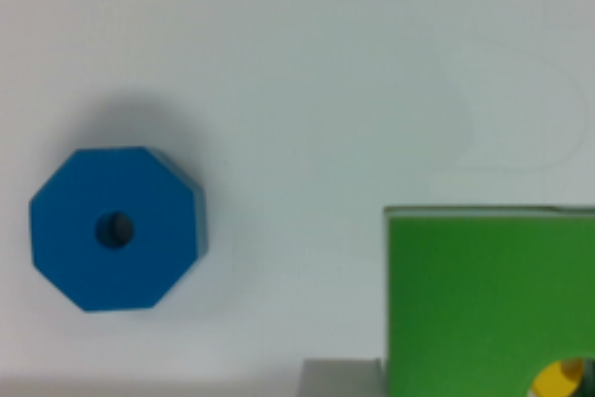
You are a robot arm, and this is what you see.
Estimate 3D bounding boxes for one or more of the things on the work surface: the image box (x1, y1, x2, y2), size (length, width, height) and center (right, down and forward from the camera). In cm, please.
1. blue octagonal block: [29, 146, 206, 311]; [7.1, 6.9, 2.8]; [-7.6, 1.1, 36.9] cm

